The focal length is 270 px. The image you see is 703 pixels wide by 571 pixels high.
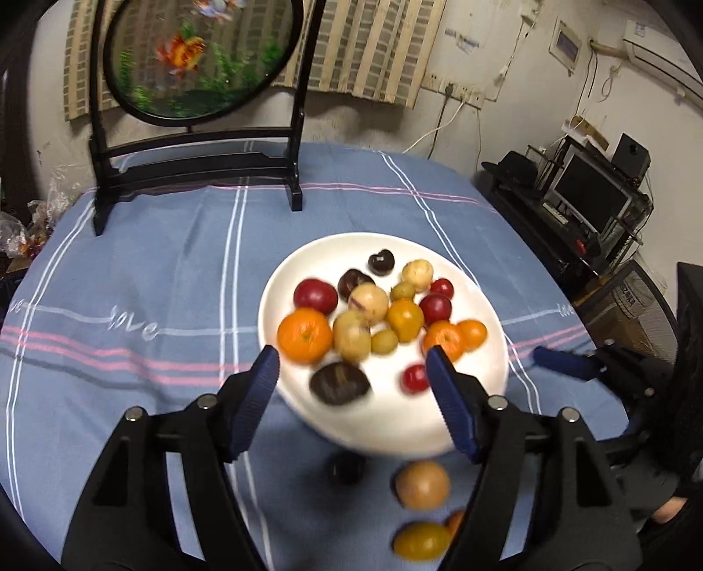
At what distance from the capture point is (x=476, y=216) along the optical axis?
19.04 inches

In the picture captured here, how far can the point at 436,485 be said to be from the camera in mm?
154

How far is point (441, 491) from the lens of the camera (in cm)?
15.2

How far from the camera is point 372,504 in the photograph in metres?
0.159

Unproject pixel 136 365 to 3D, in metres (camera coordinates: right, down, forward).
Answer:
(-0.196, 0.079, 0.179)

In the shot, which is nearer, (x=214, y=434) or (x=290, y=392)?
(x=214, y=434)

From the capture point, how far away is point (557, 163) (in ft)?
3.400

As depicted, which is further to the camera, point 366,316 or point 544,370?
point 544,370

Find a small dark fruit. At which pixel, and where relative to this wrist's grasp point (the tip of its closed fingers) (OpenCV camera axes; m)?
(346, 468), offset (-0.004, 0.107, 0.035)

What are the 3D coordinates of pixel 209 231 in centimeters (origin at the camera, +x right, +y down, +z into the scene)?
(-19.0, -6.4, 32.5)

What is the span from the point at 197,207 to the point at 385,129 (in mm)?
924

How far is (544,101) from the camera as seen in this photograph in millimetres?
946

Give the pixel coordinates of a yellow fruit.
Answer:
(420, 540)

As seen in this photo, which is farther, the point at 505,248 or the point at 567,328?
the point at 505,248

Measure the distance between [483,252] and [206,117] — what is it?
0.485m

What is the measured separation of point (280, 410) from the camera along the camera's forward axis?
0.201 meters

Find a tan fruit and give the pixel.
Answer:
[422,486]

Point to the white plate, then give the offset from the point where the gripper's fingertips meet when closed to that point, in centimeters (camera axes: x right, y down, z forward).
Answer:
[395, 432], offset (3.7, 9.5, 6.9)

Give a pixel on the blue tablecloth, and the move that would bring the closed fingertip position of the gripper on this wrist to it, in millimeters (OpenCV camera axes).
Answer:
(175, 272), offset (-202, -43, 134)

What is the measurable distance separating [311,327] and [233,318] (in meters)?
0.096

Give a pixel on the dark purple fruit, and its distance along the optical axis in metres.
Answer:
(338, 383), 0.198 metres

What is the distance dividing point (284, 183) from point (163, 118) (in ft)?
0.816

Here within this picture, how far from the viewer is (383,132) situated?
102.4 centimetres
